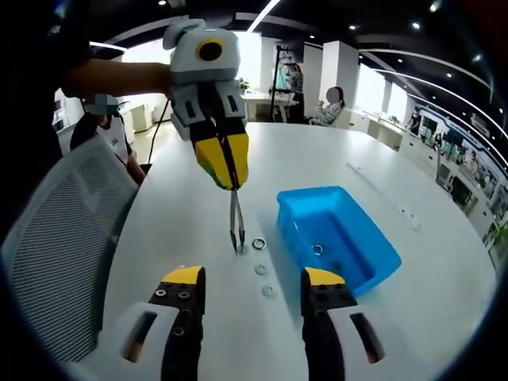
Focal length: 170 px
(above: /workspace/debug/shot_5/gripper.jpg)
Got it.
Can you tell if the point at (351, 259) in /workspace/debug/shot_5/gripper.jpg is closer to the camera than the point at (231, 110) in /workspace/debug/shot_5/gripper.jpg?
No.
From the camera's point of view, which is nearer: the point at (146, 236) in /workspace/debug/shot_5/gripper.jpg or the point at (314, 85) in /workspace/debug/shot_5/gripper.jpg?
The point at (146, 236) in /workspace/debug/shot_5/gripper.jpg, it seems.
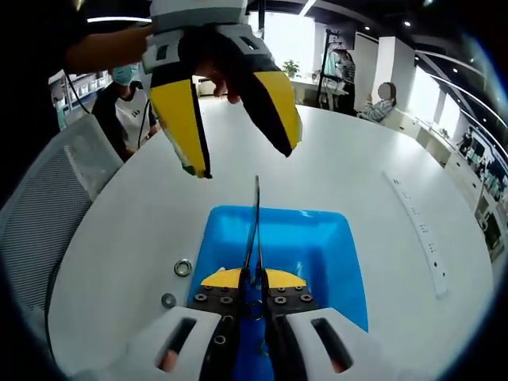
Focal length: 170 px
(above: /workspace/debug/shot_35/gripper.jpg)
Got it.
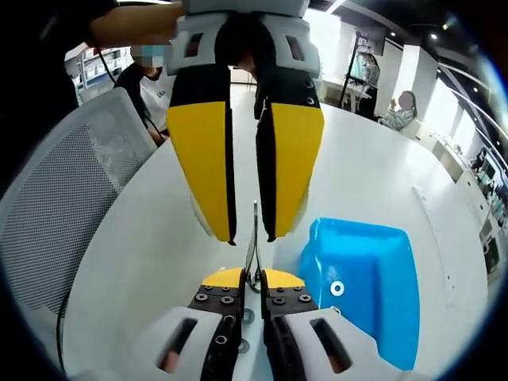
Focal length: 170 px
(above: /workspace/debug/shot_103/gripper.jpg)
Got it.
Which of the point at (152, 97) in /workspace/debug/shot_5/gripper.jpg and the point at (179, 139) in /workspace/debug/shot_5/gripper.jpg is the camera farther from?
The point at (152, 97) in /workspace/debug/shot_5/gripper.jpg is the farther one.
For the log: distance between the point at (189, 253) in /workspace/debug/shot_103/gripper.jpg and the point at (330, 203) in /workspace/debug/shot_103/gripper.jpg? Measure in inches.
I'd say 7.4 inches.
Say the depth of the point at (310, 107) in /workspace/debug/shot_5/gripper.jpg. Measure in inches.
Roughly 145.9 inches from the viewpoint.
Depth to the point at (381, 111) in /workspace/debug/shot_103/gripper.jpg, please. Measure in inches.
The camera is 103.4 inches from the point at (381, 111) in /workspace/debug/shot_103/gripper.jpg.
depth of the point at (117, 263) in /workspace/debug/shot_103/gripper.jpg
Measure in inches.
The depth is 5.1 inches.
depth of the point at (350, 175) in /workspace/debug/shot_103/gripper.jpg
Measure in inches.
Its depth is about 10.4 inches.
